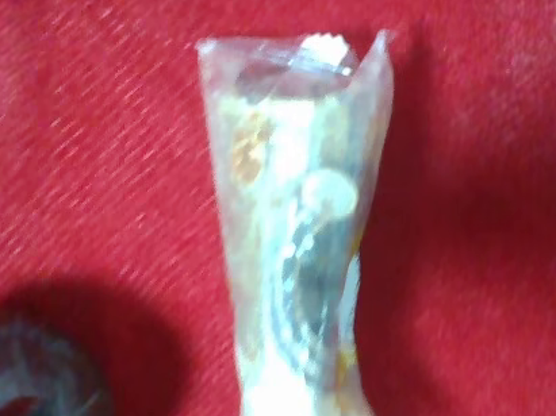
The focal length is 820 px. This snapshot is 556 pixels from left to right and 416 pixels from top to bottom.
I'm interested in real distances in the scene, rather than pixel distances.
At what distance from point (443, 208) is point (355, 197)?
0.044 m

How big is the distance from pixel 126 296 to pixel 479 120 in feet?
0.345

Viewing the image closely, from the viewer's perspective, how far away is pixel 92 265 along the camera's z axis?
0.224 metres

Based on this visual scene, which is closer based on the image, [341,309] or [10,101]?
[341,309]

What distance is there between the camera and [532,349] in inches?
8.86

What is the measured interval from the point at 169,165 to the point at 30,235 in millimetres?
42

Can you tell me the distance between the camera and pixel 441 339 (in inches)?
8.88

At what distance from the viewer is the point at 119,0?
208 millimetres

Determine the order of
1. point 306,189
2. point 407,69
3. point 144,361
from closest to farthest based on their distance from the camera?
point 306,189 < point 407,69 < point 144,361

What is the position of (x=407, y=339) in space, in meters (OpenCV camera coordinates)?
(0.036, 0.036, 0.226)

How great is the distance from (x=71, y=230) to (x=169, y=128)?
0.039m

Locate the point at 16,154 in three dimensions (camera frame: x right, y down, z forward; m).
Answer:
(-0.068, -0.014, 0.218)

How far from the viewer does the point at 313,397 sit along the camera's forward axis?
0.188 m

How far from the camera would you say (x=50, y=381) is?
193mm

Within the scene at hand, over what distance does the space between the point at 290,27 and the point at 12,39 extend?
0.070m

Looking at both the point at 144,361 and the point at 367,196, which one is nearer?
the point at 367,196

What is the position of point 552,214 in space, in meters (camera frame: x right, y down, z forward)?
(0.072, 0.002, 0.216)

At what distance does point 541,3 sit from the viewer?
205 millimetres

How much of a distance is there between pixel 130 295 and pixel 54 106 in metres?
0.054

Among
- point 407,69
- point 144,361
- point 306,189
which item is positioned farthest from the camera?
point 144,361

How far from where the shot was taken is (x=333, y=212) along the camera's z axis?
180 millimetres

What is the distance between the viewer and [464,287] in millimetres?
222

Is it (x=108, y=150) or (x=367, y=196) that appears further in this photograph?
(x=108, y=150)
